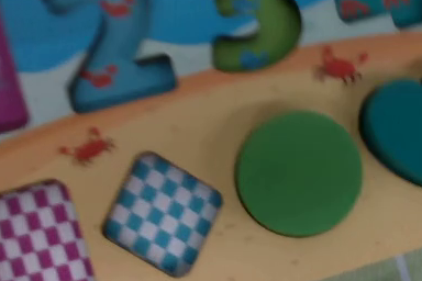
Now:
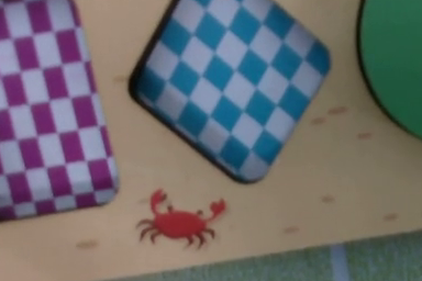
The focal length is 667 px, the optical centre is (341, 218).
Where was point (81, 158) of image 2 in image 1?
[71, 280]
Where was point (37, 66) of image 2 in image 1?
[40, 228]
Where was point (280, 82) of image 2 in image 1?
[193, 216]
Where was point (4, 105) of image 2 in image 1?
[19, 254]
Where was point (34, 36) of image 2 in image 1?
[38, 210]
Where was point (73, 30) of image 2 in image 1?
[63, 204]
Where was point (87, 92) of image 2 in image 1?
[73, 239]
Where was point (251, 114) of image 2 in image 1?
[177, 237]
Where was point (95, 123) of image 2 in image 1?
[79, 257]
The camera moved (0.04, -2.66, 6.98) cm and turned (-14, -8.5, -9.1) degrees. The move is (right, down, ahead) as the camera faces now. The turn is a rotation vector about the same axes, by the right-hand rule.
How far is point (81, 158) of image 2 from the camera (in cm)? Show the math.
In image 1: (71, 280)
Lens distortion: small
Corrected for the turn = (71, 280) rotated by (14, 8.5, 9.1) degrees = (184, 83)
Parallax in x = 184 - 81 = 103 px
Pixels from centre = 184 - 341 = -157 px
Depth = (focal length * move right - pixels from centre * move ahead) / parallax = (667 * 0.04 - (-157) * 6.98) / 103 = (26.68 - (-1095.86)) / 103 = 1122.54 / 103 = 10.9 cm
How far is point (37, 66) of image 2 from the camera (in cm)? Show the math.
In image 1: (40, 228)
Lens distortion: small
Corrected for the turn = (40, 228) rotated by (14, 8.5, 9.1) degrees = (159, 27)
Parallax in x = 159 - 37 = 122 px
Pixels from centre = 159 - 341 = -182 px
Depth = (focal length * move right - pixels from centre * move ahead) / parallax = (667 * 0.04 - (-182) * 6.98) / 122 = (26.68 - (-1270.36)) / 122 = 1297.04 / 122 = 10.6 cm
